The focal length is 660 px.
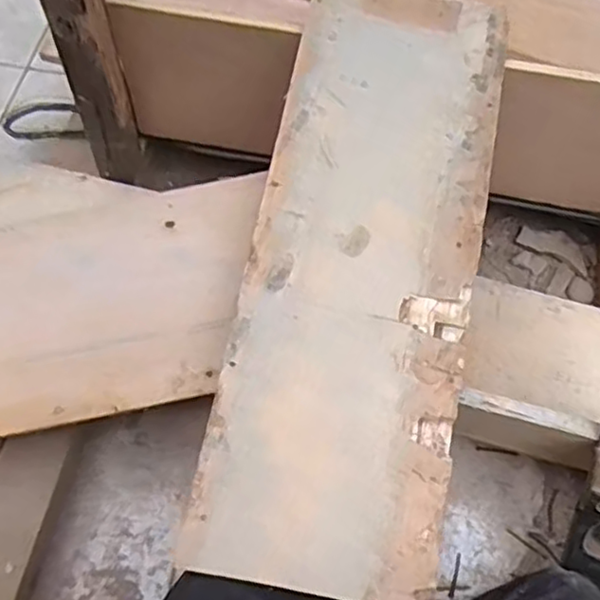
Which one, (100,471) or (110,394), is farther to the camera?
(100,471)

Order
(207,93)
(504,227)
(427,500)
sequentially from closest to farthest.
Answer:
1. (427,500)
2. (207,93)
3. (504,227)

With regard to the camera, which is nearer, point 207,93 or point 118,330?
point 118,330

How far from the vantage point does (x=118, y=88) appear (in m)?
0.751

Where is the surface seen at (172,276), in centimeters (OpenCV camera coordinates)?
(-12.1, -2.3, 64.1)

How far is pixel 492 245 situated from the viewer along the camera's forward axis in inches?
35.56

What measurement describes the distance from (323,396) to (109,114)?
43.1 centimetres

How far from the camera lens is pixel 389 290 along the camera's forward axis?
0.575m

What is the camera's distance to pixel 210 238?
64.1 centimetres

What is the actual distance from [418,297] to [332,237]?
92mm

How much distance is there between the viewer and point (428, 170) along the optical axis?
611 millimetres

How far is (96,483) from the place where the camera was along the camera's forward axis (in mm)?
751

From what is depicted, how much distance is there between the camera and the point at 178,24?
2.464ft

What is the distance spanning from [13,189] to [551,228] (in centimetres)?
72.1

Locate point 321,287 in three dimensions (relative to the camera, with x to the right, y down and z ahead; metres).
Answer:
(0.019, -0.011, 0.576)

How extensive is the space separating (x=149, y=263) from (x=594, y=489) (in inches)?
18.63

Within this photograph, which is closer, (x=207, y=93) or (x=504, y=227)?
(x=207, y=93)

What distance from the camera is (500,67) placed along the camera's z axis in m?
0.642

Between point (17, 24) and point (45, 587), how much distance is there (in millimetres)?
857

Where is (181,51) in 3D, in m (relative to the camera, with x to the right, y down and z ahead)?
(-0.138, -0.290, 0.778)

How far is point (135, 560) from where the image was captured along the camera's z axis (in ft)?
2.352

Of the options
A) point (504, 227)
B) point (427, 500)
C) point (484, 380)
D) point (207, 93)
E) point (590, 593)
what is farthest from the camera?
point (504, 227)

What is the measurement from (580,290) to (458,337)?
389mm
